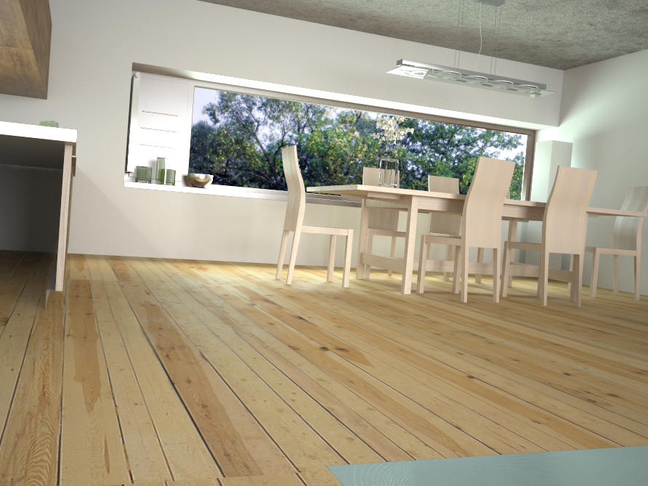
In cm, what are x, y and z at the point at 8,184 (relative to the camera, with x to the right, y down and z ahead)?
(-275, -51, 555)

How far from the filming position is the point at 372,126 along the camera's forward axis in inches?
285

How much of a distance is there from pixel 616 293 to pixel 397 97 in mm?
2904

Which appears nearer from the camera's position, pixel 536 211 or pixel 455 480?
pixel 455 480

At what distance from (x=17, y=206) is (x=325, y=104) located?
328 centimetres

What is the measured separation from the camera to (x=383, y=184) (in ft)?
16.7

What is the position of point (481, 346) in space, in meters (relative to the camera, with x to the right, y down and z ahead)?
(0.70, 0.46, 2.87)

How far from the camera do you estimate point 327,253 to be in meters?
6.69

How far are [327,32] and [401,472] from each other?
5.79 meters

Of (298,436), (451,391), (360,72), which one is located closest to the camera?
(298,436)

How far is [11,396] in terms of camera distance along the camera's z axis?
5.34 ft

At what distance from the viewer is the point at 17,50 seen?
147 inches

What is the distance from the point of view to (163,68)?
6033 millimetres

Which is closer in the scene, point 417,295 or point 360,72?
point 417,295

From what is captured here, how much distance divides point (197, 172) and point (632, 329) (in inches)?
170

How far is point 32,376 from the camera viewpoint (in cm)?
182

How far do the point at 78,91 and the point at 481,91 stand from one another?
425 cm

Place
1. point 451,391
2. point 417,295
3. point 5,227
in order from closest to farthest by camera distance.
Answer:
point 451,391, point 417,295, point 5,227

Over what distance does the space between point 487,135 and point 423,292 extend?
11.6 feet

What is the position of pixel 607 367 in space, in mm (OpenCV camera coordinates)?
(1157, 507, 2660)

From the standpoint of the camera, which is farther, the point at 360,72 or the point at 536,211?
the point at 360,72

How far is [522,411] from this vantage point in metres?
1.90

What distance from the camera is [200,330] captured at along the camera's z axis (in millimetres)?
2692
